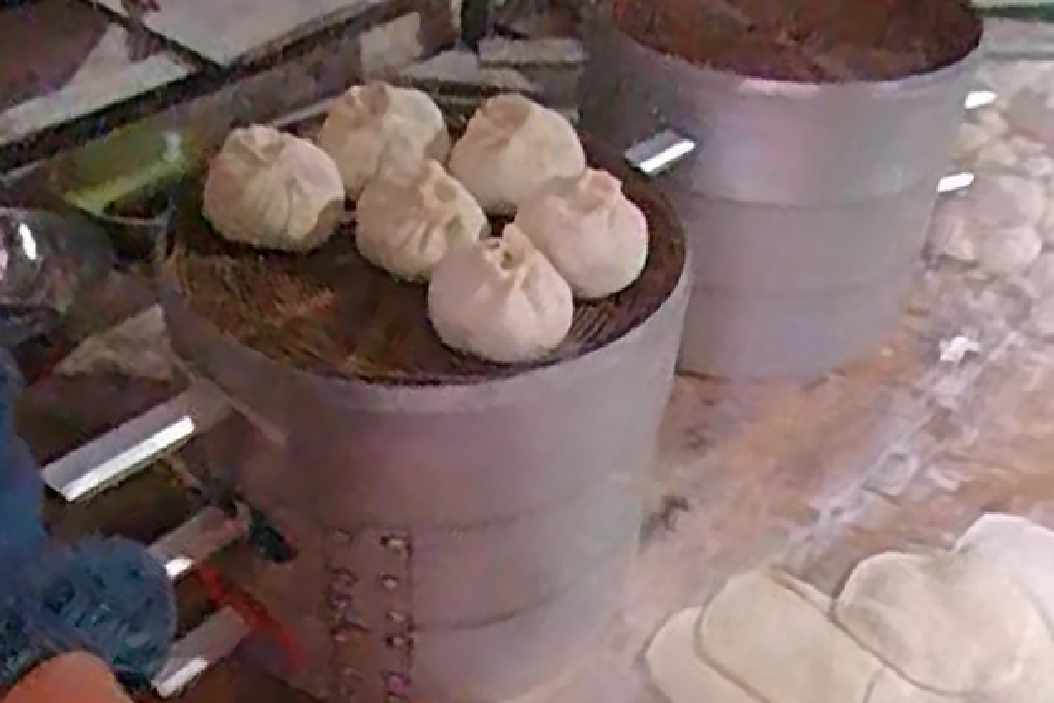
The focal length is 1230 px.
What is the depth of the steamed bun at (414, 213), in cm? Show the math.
Opposite edges: (363, 256), (462, 184)
Physical size ~ 6.6 cm
Apparent size = sqrt((462 - 363)**2 + (256 - 184)**2) = 122 px
Depth = focal length * physical size / apparent size = 1230 * 6.6 / 122 = 66.5 cm
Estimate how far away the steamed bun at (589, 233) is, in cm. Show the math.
Opposite edges: (547, 182), (631, 284)
Physical size ~ 7.0 cm
Apparent size = sqrt((631 - 547)**2 + (284 - 182)**2) = 132 px
Depth = focal length * physical size / apparent size = 1230 * 7.0 / 132 = 65.2 cm
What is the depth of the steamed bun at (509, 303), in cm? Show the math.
Opposite edges: (426, 297), (574, 297)
Physical size ~ 7.4 cm
Apparent size = 574 - 426 = 148 px
Depth = focal length * physical size / apparent size = 1230 * 7.4 / 148 = 61.5 cm
